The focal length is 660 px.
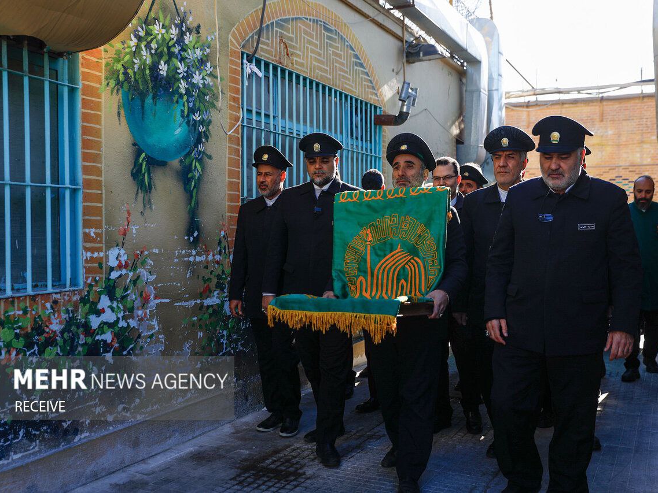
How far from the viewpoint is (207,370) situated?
5.02 metres

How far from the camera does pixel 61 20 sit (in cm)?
334

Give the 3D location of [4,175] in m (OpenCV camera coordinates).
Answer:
(-1.76, -0.39, 3.60)

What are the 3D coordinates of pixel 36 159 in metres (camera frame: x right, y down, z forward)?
(-1.70, -0.51, 3.84)

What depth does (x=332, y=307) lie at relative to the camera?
11.8 feet

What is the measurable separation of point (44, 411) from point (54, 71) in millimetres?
1952

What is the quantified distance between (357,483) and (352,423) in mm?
1217

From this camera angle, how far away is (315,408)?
5.51 meters

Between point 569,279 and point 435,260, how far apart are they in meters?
0.74

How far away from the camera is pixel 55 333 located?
3789mm

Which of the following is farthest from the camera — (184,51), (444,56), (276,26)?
(444,56)

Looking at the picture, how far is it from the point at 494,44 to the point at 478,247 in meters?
8.17

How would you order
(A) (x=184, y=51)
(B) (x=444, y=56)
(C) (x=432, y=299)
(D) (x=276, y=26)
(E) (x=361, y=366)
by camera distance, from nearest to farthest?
(C) (x=432, y=299)
(A) (x=184, y=51)
(D) (x=276, y=26)
(E) (x=361, y=366)
(B) (x=444, y=56)

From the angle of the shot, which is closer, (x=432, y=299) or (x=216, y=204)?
(x=432, y=299)

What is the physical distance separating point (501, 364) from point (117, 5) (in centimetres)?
279

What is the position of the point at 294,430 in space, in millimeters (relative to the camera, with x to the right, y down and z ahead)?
(-248, 1338, 4773)

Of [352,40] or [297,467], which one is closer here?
[297,467]

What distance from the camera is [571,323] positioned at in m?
3.28

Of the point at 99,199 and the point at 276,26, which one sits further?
the point at 276,26

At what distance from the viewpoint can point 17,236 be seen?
371 centimetres

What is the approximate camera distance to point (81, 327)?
3963mm

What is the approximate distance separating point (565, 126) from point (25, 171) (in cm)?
296

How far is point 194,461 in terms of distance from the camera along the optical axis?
4269mm
